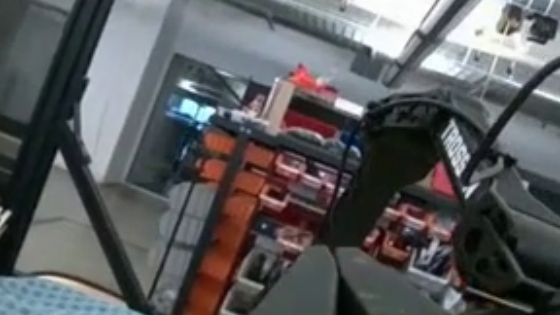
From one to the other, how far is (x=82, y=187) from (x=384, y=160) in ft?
1.252

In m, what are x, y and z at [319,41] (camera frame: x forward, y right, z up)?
(5.190, 0.324, 0.948)

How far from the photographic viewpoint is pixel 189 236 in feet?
8.935

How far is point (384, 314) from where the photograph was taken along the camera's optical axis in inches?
3.01

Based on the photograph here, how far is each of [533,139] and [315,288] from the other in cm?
507.4

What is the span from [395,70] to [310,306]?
507.0cm

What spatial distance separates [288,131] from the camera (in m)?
2.675

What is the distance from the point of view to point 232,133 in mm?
2792

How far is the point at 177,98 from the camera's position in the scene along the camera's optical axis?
526.3cm

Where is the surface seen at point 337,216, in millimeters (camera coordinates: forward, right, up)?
(681, 62, -64)

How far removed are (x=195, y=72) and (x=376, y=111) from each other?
4760 mm

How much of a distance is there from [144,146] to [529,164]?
3.044 meters

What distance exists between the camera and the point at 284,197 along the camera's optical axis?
8.345ft

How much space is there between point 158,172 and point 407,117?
4.796 metres

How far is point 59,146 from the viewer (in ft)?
2.557

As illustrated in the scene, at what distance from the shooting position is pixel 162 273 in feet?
8.942

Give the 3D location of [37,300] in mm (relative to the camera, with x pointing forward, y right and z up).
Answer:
(650, -254, -150)

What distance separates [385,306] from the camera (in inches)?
3.09
